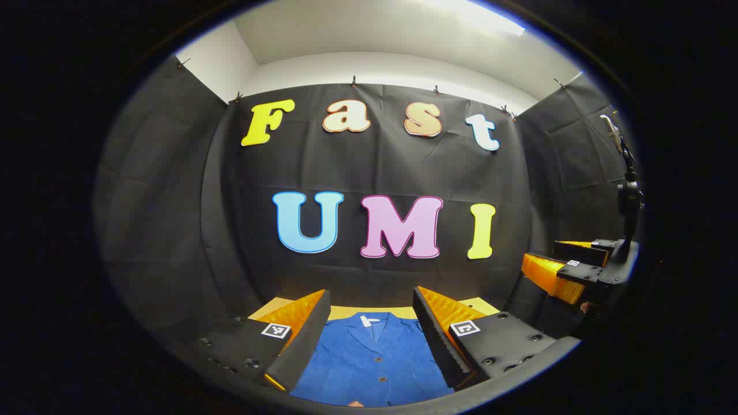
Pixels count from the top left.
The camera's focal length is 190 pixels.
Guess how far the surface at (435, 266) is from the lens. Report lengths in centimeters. roughly 81.0 cm
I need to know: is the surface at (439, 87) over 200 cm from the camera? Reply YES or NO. NO
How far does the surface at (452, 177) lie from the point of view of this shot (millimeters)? roughly 805 mm
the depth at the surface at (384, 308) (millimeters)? roughly 821 mm
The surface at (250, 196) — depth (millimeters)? roughly 807 mm
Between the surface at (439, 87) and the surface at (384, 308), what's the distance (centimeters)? roughly 149.1 cm
